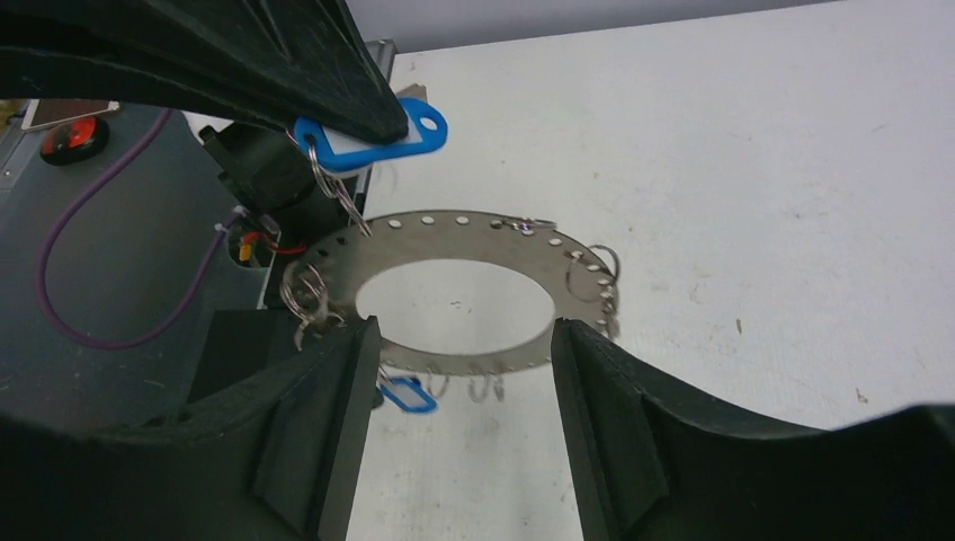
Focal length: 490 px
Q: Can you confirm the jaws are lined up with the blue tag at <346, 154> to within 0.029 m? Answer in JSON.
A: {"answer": false}
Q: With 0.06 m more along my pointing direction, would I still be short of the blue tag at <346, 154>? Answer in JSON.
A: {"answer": false}
